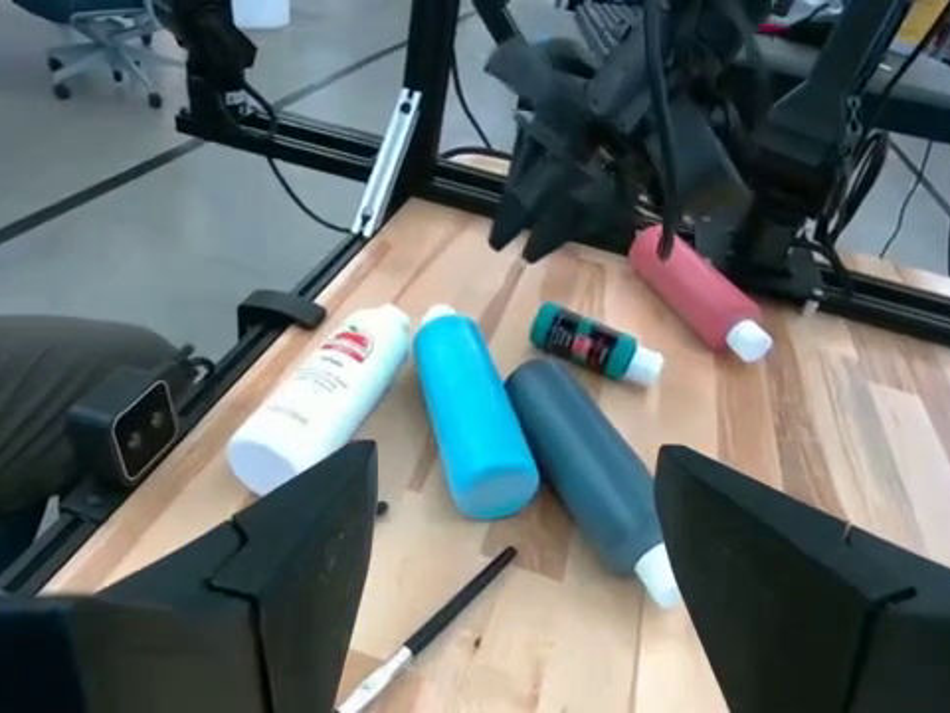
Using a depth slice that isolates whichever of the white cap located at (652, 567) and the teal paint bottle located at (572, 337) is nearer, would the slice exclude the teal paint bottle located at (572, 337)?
Yes

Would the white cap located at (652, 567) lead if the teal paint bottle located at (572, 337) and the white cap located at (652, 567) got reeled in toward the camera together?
Yes

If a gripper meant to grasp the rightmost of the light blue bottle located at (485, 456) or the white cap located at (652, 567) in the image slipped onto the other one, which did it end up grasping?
The light blue bottle

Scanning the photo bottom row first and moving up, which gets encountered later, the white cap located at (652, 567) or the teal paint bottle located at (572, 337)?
The teal paint bottle

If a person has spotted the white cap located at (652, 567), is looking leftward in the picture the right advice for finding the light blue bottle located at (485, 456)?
Yes

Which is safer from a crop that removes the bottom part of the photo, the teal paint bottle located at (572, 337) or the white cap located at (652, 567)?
The teal paint bottle

